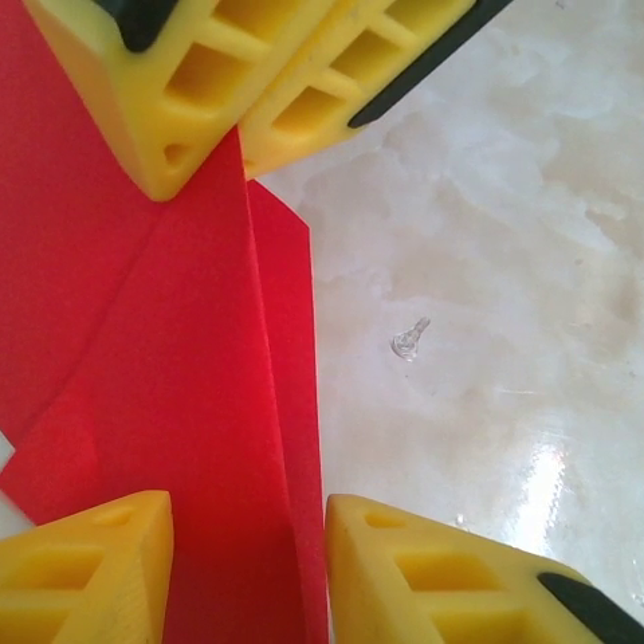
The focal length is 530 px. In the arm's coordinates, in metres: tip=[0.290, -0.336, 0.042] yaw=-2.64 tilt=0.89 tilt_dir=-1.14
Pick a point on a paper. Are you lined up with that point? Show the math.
Paper: at (188, 377)
Going straight down, the gripper lands at: (248, 521)
Offset right in the image ≈ -0.012 m
Offset up in the image ≈ 0.026 m
Image right, in the arm's axes = (cos(yaw), sin(yaw)) = (cos(-2.64), sin(-2.64)) = (-0.877, -0.481)
Image up, in the arm's axes = (-sin(yaw), cos(yaw)) = (0.481, -0.877)
Move = offset right * image right + offset up * image up = -0.012 * (-0.877, -0.481) + 0.026 * (0.481, -0.877) = (0.023, -0.017) m
Goal = tip + move = (0.290, -0.336) + (0.023, -0.017) = (0.313, -0.353) m
Distance to move = sqrt(0.023^2 + (-0.017)^2) = 0.029 m
Lined up (within 0.02 m)? 0.029 >= 0.02, so no
